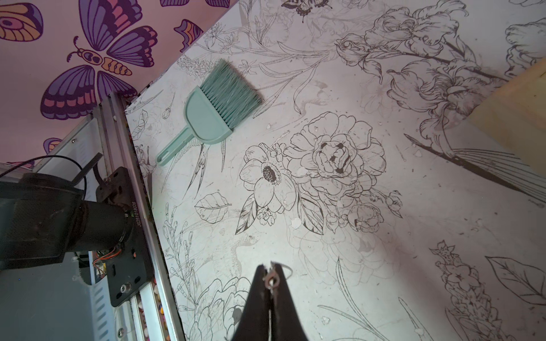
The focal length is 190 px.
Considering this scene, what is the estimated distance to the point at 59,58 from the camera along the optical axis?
36.6 centimetres

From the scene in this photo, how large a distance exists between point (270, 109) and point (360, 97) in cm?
12.0

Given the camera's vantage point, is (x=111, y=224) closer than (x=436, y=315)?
No

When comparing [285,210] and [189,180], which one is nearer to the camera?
[285,210]

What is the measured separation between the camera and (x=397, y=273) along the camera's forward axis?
0.577 ft

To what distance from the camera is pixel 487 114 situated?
0.17 m

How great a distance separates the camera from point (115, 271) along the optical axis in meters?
0.28

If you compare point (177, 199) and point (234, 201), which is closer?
point (234, 201)

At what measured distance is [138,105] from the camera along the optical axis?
1.320ft

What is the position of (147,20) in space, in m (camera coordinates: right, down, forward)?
(-0.247, -0.280, 0.393)

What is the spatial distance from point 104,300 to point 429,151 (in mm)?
454

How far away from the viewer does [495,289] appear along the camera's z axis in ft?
0.50

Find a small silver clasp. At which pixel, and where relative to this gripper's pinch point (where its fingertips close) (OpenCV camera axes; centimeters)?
[270, 279], offset (0.0, -0.6, -1.3)

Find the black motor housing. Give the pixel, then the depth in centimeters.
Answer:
(100, 218), 26.1 centimeters

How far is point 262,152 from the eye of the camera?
0.26 metres

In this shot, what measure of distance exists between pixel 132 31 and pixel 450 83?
53.8 cm

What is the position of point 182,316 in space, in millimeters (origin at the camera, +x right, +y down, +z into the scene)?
(-105, 172, 236)

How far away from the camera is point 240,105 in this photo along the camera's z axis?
287 mm

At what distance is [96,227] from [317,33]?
402 mm
